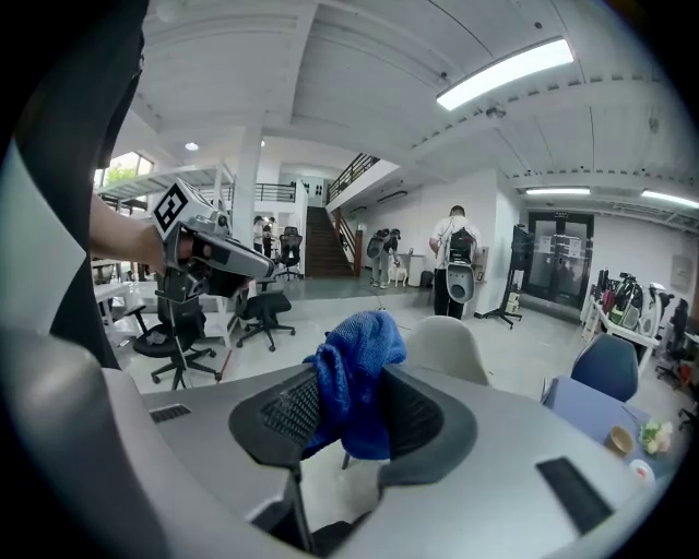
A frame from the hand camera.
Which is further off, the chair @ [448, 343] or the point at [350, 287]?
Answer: the point at [350, 287]
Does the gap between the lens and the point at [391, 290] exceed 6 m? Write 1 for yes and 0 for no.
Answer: 0
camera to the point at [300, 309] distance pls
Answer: around 2.45 m
